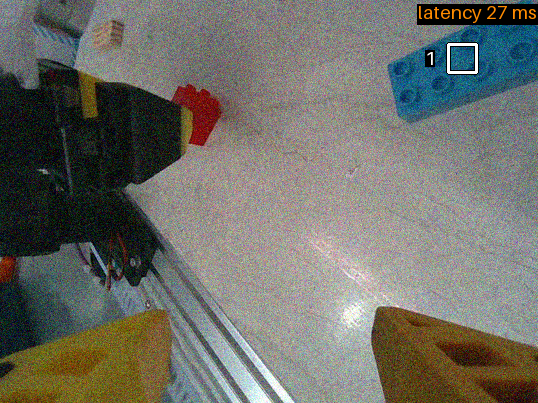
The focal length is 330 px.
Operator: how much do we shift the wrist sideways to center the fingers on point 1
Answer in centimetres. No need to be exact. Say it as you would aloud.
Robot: right: nine centimetres
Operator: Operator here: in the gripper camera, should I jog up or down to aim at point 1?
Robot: up
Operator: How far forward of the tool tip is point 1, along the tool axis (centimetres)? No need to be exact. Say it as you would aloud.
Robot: ten centimetres
